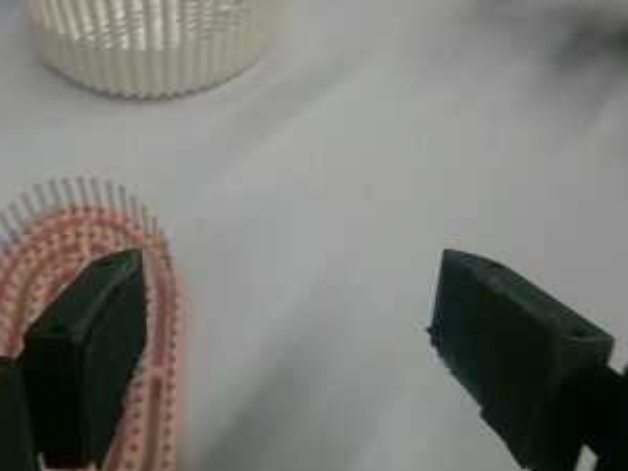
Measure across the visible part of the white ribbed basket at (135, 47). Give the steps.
True size ≈ 11.8 cm
Edge pixels: (40, 49), (264, 49)
Size in pixels = 264 − 40 = 224 px
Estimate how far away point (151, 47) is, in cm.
20.9
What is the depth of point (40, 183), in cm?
20.3
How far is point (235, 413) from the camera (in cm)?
15.7
